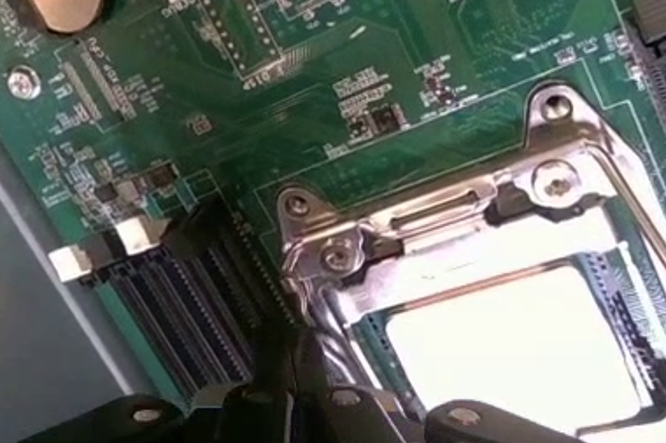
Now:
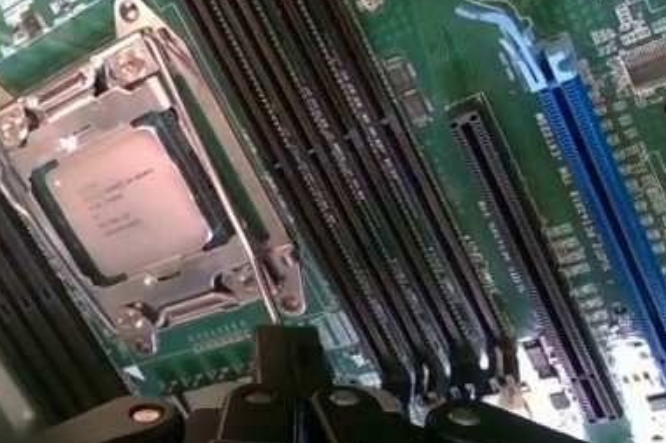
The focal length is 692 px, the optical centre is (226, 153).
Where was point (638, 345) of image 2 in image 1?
out of view
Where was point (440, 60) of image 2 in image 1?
out of view
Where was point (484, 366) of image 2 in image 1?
out of view
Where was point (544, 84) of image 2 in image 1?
out of view
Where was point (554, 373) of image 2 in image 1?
out of view
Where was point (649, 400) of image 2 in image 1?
out of view
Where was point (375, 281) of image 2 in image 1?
out of view
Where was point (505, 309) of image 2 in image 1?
out of view
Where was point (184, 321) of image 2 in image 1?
out of view
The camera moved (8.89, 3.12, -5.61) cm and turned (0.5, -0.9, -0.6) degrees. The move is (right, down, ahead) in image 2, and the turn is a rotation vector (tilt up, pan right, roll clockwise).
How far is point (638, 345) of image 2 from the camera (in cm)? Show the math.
Same point in image 1: out of view, so can't triangulate
Depth by eye ≈ 17.2 cm
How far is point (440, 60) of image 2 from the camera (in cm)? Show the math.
Same point in image 1: out of view, so can't triangulate
Depth by eye ≈ 16.3 cm
